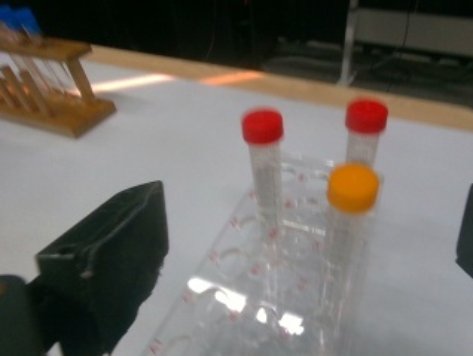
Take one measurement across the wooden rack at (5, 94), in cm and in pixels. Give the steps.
Real size ≈ 9.8 cm
Edge pixels: (31, 125), (44, 41)
Size in the image = √((44 − 31)² + (125 − 41)²) = 85 px
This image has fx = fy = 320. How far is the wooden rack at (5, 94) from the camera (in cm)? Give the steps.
Depth = focal length × real size ÷ size in the image = 320 × 9.8 ÷ 85 = 36.9 cm
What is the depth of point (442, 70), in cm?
187.9
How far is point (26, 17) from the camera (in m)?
0.33
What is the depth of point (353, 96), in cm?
47.1
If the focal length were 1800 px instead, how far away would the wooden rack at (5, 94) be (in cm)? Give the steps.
Depth = focal length × real size ÷ size in the image = 1800 × 9.8 ÷ 85 = 207.5 cm
